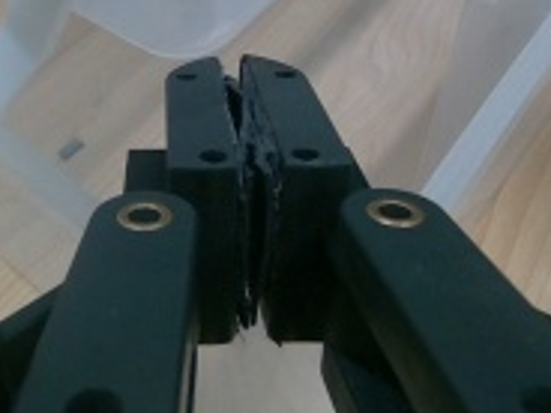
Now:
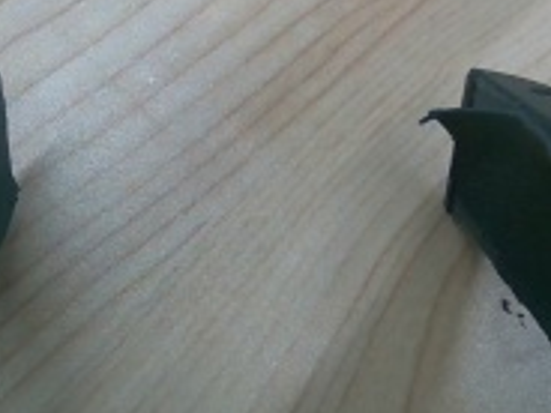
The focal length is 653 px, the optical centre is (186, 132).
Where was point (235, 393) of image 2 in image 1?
out of view
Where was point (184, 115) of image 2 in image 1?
out of view
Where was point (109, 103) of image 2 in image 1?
out of view
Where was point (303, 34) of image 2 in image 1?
out of view
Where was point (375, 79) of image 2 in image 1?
out of view
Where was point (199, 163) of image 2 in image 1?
out of view
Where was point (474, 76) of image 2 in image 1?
on the gripper
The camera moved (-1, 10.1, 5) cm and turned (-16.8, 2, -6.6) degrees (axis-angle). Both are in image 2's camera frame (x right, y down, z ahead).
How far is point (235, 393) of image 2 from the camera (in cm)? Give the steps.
Same point in image 1: out of view, so can't triangulate
Depth by eye ≈ 9.4 cm
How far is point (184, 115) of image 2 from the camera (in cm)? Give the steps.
Same point in image 1: out of view, so can't triangulate
Depth by eye ≈ 11.2 cm
